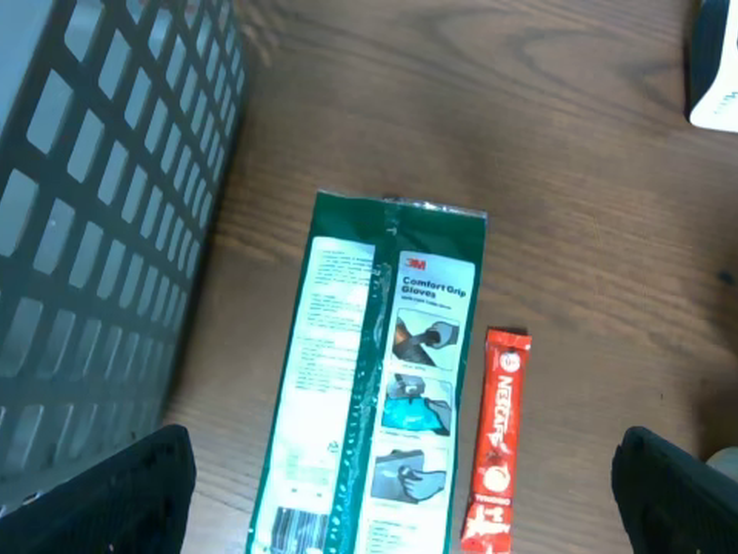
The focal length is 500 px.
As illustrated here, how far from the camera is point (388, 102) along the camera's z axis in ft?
1.42

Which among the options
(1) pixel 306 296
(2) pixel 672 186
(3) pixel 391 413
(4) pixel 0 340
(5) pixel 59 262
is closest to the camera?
(4) pixel 0 340

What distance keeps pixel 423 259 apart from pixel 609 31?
291 millimetres

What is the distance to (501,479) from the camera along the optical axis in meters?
0.35

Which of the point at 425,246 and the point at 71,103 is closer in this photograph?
the point at 71,103

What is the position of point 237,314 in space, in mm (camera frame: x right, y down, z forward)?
(-100, 29, 387)

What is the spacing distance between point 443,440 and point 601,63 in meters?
0.36

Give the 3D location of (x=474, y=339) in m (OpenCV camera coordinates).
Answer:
(0.081, 0.048, 0.380)

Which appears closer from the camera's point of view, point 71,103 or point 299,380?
point 71,103

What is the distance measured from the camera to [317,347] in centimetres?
37.0

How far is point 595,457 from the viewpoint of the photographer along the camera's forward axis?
35.9 cm

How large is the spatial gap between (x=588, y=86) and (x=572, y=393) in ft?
0.89

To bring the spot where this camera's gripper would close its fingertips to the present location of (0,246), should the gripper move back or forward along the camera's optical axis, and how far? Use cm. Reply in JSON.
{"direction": "forward", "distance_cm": 6.0}

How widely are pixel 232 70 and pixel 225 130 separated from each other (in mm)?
41

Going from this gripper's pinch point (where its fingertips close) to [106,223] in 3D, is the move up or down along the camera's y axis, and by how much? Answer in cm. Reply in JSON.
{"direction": "up", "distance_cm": 5.6}

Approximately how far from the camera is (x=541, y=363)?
0.38m

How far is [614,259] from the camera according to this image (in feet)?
1.30

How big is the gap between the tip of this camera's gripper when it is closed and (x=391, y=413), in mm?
267

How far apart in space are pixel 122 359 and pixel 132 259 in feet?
0.17

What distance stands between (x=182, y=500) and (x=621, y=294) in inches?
14.94

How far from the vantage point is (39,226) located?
17.1cm

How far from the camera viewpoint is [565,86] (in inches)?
17.23

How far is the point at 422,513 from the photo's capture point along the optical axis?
1.110 feet

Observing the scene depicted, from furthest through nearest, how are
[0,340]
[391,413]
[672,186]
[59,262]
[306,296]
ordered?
[672,186] → [306,296] → [391,413] → [59,262] → [0,340]

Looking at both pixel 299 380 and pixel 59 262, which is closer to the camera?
pixel 59 262

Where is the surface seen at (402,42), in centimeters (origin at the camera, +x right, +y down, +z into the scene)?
(3.0, -21.2, 44.9)

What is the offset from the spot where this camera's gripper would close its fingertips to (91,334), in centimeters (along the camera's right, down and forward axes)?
(-12.5, -0.9, 12.7)
